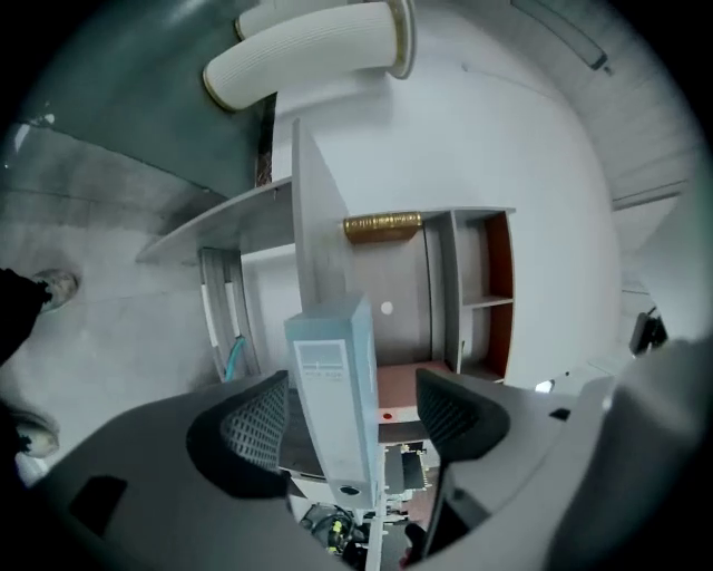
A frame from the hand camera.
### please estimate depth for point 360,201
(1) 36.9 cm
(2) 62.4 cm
(2) 62.4 cm

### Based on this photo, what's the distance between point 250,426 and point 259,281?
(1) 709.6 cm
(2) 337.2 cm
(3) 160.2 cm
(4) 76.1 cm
(4) 76.1 cm

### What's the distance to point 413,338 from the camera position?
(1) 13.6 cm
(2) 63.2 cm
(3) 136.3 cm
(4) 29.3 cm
(2) 63.2 cm

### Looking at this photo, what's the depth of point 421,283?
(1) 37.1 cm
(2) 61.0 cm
(2) 61.0 cm

